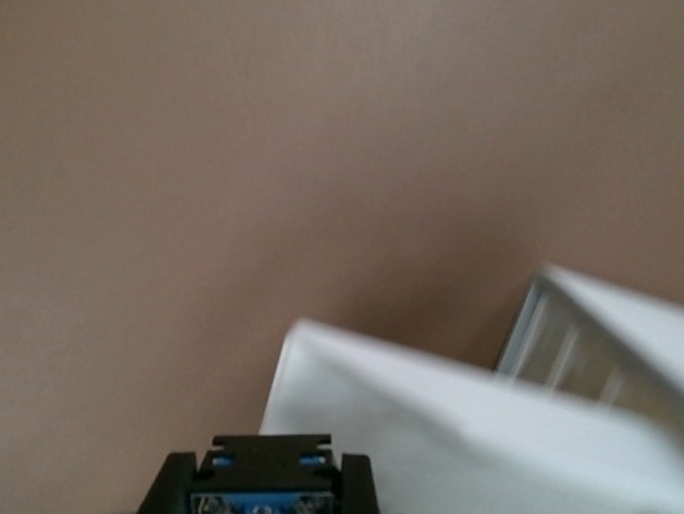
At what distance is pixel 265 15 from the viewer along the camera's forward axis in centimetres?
40.3

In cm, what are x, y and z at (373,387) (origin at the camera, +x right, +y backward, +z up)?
(1.1, -20.9, -4.4)

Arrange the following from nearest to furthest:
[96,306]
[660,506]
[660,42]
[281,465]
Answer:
[281,465] → [660,506] → [660,42] → [96,306]

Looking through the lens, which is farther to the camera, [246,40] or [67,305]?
[67,305]

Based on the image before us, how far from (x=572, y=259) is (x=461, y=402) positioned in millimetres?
260

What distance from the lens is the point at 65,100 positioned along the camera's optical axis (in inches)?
16.56

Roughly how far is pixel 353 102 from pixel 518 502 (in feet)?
0.920

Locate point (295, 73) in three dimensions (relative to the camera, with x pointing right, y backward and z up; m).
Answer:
(-0.031, -0.411, 0.122)

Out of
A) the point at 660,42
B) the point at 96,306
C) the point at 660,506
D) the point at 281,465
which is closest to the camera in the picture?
the point at 281,465

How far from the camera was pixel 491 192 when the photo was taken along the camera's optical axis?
0.425 meters

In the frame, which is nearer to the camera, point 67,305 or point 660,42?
point 660,42

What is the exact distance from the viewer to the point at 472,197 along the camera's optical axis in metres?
0.426

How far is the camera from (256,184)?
43.0cm

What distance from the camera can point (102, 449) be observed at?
1.583ft

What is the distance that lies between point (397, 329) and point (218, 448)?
29.9 cm

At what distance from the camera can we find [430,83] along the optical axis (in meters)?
0.410

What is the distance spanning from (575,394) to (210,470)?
9.70 inches

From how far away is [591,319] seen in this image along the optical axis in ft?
1.119

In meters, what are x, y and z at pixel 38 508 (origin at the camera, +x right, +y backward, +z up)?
(-0.256, -0.498, -0.212)

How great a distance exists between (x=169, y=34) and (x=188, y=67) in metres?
0.025

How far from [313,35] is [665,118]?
23.6 centimetres

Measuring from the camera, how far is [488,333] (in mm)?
448

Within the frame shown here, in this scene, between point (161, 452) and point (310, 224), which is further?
point (161, 452)
